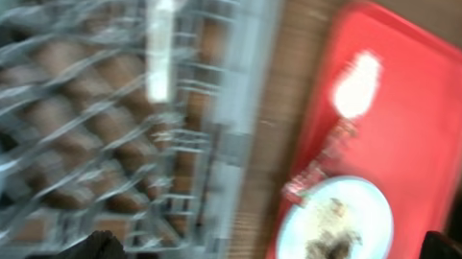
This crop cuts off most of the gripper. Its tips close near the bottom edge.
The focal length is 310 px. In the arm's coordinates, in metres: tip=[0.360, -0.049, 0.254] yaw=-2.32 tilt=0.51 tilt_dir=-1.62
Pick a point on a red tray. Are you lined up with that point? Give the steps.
Red tray: pixel (406, 151)
Where the gripper would land: (176, 137)
Error right in the image ≈ 0.333 m
Error up in the image ≈ -0.037 m
Image right, in the arm's axes = (cos(yaw), sin(yaw)) = (cos(-2.32), sin(-2.32)) = (-0.681, -0.732)
Image up, in the arm's axes = (-sin(yaw), cos(yaw)) = (0.732, -0.681)
Move = error right × image right + error up × image up = 0.333 × (-0.681, -0.732) + (-0.037) × (0.732, -0.681) = (-0.254, -0.219) m
Target = tip + move = (0.360, -0.049) + (-0.254, -0.219) = (0.106, -0.268) m
Length of the move = √((-0.254)² + (-0.219)²) = 0.335 m
Lined up (within 0.02 m)? 0.335 ≥ 0.02, so no
